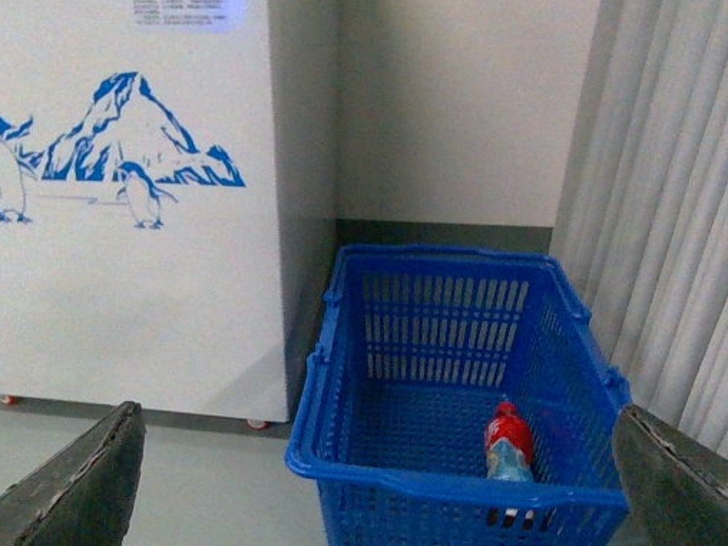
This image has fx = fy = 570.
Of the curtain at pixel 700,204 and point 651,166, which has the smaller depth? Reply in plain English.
Looking at the curtain at pixel 700,204 and point 651,166, the camera sits closer to the curtain at pixel 700,204.
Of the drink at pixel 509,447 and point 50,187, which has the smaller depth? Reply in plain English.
Looking at the drink at pixel 509,447 and point 50,187, the camera sits closer to point 50,187.
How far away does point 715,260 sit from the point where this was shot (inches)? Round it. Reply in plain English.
Point 715,260 is at a depth of 24 inches.
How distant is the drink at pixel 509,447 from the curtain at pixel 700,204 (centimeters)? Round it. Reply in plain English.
The curtain at pixel 700,204 and the drink at pixel 509,447 sit about 36 centimeters from each other.
